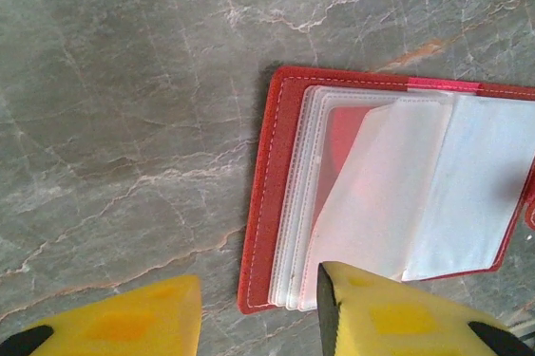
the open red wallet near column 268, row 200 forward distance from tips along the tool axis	4.9 cm
